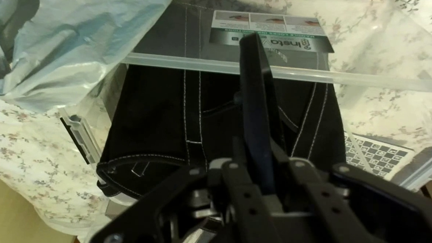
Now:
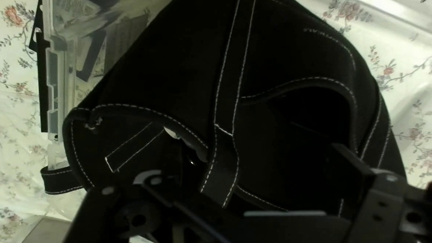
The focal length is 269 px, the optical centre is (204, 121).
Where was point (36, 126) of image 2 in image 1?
hidden
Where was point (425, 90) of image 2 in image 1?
[373, 34]
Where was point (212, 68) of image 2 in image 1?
[177, 96]
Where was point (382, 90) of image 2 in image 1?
[337, 44]
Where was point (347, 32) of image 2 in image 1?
[290, 7]
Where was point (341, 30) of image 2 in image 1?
[284, 8]
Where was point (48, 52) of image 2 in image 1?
[72, 130]
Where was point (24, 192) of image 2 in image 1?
[92, 179]
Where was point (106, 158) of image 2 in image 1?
[132, 170]
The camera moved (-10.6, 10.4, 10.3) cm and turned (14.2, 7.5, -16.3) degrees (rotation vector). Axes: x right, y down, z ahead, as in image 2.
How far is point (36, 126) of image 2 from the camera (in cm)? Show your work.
Same point in image 1: hidden, so can't triangulate
Estimated depth: about 64.3 cm
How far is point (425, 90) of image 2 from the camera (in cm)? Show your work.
Same point in image 1: (373, 34)
Lens distortion: small
With the camera's turn undone = (373, 34) rotated by (-14.2, -7.5, 16.3) degrees = (331, 147)
Disparity in x = 331 - 425 = -94 px
Pixels from centre = 331 - 204 = 127 px
Depth = (focal length * move right - pixels from centre * move ahead) / disparity = (269 * (-10.6) - 127 * 10.3) / (-94) = (-2851.4 - 1308.1) / (-94) = -4159.5 / (-94) = 44.2 cm
